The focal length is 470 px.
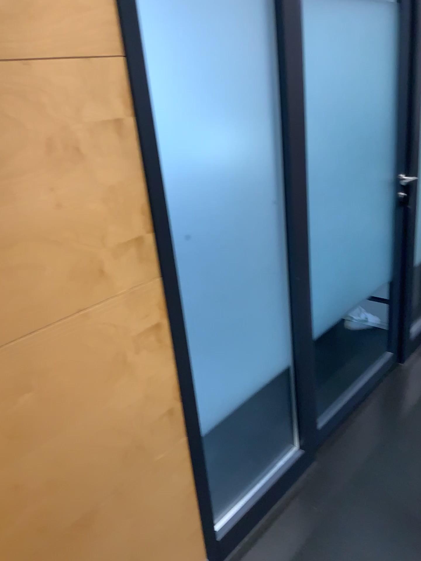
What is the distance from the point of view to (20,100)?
2.76 feet

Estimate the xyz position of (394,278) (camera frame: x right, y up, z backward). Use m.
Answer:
(0.92, -0.02, -2.30)

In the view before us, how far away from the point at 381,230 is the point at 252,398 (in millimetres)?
1002

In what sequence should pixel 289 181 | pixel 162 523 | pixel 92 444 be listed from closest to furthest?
pixel 92 444, pixel 162 523, pixel 289 181

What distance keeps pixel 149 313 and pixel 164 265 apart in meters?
0.13

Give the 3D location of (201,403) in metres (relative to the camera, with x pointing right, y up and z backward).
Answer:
(-0.02, -0.39, -1.40)

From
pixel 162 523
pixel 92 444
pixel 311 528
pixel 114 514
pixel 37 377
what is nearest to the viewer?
pixel 37 377

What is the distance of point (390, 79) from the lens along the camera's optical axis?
6.48 ft

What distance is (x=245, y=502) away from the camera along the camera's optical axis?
1700 mm

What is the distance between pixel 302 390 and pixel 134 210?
1.08m

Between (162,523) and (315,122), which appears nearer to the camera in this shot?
(162,523)

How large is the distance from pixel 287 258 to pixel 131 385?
0.71 m

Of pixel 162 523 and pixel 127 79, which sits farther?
pixel 162 523

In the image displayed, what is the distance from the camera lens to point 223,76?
1.23 m

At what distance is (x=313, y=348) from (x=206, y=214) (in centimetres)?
86

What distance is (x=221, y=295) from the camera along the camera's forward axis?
138cm

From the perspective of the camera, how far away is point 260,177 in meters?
1.42

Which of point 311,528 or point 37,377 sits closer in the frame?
point 37,377

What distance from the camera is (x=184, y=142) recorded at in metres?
1.17

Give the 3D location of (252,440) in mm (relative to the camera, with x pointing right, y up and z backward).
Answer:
(194, -758, -2123)

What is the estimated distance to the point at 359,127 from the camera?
1854mm

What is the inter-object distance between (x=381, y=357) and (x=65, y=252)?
205 cm

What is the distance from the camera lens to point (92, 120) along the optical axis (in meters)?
0.95
